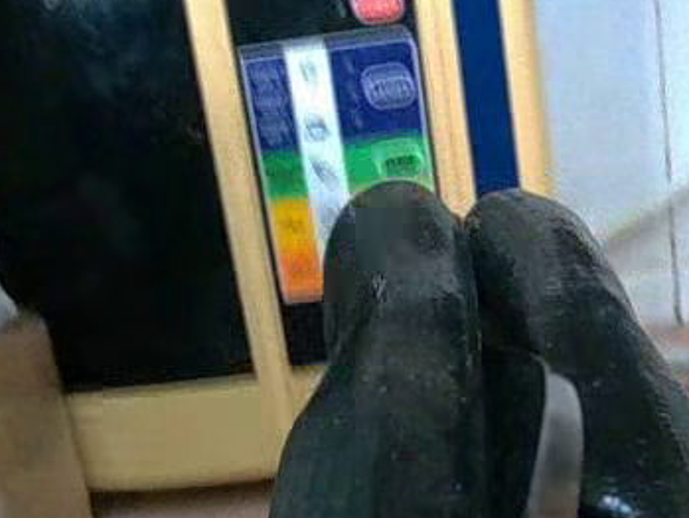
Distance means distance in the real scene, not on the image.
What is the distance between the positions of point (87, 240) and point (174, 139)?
0.055 meters

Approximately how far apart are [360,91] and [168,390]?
14.5cm

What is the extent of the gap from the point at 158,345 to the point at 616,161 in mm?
285

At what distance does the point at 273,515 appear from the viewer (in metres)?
0.062

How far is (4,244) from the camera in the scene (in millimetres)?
337

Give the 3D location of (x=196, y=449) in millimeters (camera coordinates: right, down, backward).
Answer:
(-61, 79, -344)

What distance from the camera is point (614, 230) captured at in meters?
0.467

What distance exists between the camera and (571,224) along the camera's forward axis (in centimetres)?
8.8

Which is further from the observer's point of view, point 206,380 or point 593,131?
point 593,131

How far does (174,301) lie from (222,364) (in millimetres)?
32

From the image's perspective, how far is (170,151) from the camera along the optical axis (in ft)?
1.040

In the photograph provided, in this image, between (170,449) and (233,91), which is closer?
(233,91)

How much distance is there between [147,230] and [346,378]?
272 millimetres

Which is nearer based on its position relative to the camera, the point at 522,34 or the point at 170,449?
the point at 522,34

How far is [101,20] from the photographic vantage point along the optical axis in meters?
0.311

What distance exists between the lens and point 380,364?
0.210ft

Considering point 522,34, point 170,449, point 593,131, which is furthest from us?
point 593,131

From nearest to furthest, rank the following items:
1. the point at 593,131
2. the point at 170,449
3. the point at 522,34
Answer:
the point at 522,34, the point at 170,449, the point at 593,131

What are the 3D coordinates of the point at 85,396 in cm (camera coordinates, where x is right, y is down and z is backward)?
(-10.6, 5.6, -34.5)

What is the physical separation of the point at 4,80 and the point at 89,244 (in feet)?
0.236

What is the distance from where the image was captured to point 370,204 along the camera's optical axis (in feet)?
0.303

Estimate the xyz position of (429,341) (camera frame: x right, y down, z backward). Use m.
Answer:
(0.007, 0.007, -0.066)

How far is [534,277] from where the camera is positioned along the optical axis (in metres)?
0.076
